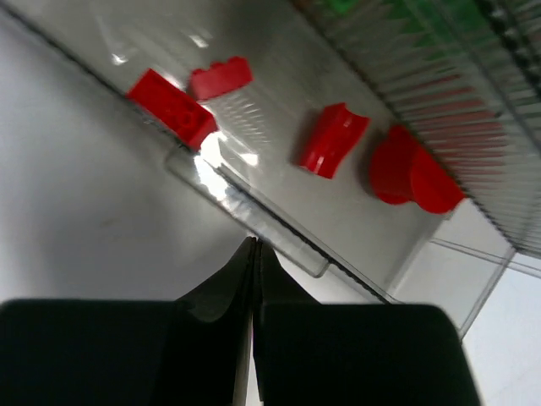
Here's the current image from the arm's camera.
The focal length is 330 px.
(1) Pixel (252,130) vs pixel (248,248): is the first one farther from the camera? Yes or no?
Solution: Yes.
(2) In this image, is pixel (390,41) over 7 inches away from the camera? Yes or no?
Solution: No.
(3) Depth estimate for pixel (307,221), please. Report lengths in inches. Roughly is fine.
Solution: It's roughly 7 inches from the lens.
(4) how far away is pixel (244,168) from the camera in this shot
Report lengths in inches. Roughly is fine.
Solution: It's roughly 6 inches from the lens.
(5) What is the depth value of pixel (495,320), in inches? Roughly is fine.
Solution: 10 inches or so.
